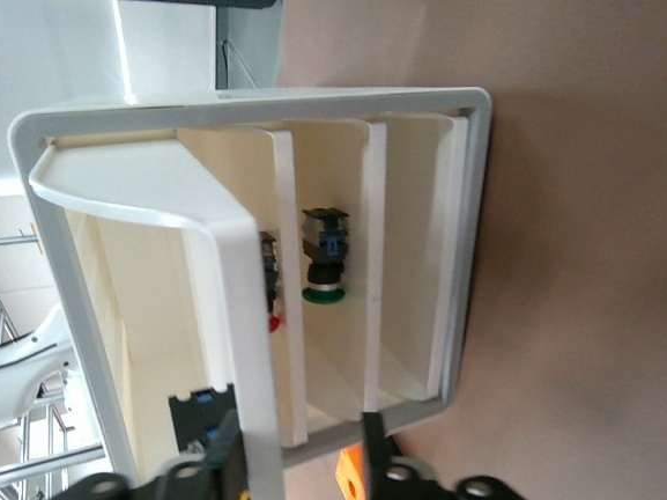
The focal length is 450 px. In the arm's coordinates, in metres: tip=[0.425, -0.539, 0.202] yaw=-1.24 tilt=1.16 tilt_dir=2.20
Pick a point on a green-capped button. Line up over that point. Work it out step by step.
Green-capped button: at (324, 248)
Spot straight below the gripper: (651, 334)
Gap right in the picture ≈ -0.200 m
Gap up in the picture ≈ 0.013 m
Picture right, in the arm's axes = (cos(yaw), sin(yaw)) = (cos(-1.24), sin(-1.24)) = (0.325, -0.946)
Picture up, in the arm's axes = (-sin(yaw), cos(yaw)) = (0.946, 0.325)
Move = gap right * picture right + gap up * picture up = -0.200 * (0.325, -0.946) + 0.013 * (0.946, 0.325) = (-0.053, 0.193) m
Goal = tip + move = (0.425, -0.539) + (-0.053, 0.193) = (0.372, -0.346) m
Distance to move = sqrt((-0.053)^2 + 0.193^2) = 0.200 m
Lined up before the move (within 0.02 m)? 0.200 >= 0.02, so no
